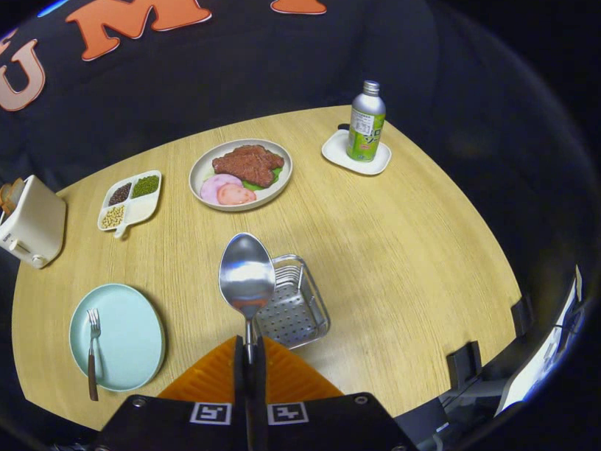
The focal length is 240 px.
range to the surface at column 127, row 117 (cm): 52
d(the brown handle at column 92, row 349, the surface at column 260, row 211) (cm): 41
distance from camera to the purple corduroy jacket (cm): Purple corduroy jacket not found.
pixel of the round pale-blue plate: column 129, row 334
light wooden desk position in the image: column 399, row 260
